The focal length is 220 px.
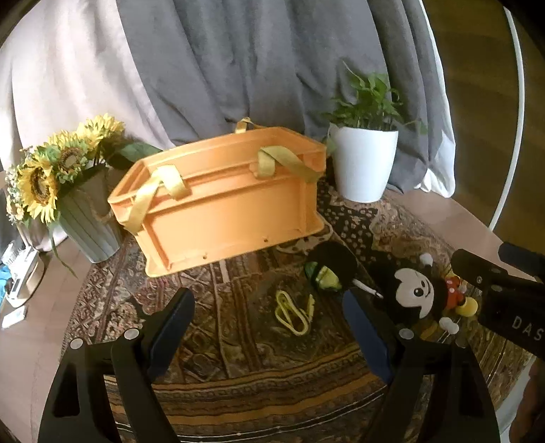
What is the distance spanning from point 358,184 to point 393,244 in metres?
0.145

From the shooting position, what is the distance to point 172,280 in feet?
0.952

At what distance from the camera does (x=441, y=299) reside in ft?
0.592

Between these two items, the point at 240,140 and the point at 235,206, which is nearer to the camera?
the point at 235,206

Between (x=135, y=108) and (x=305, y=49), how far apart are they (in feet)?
1.327

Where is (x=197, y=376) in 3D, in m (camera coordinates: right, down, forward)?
(-0.079, 0.161, 0.175)

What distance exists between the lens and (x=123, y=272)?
307 mm

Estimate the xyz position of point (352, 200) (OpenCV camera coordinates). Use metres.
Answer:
(0.166, -0.044, 0.431)

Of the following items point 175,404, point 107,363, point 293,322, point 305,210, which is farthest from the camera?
point 305,210

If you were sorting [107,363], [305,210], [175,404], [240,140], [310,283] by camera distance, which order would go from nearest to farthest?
[107,363], [175,404], [310,283], [305,210], [240,140]

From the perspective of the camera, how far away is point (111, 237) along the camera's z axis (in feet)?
1.115

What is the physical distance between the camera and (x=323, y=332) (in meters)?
0.212

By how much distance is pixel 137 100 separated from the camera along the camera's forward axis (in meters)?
0.371

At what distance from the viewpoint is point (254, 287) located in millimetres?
274

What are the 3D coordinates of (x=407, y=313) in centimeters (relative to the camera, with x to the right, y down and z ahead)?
(14.3, 9.5, 18.0)

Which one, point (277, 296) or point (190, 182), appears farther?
point (277, 296)

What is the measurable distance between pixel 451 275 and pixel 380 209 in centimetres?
19.7

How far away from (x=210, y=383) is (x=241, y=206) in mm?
220

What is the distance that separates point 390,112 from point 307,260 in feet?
0.977

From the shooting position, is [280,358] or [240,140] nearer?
[280,358]

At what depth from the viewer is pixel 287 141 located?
0.362 meters

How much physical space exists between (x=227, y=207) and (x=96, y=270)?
0.308 m

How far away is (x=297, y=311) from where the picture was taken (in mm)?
227
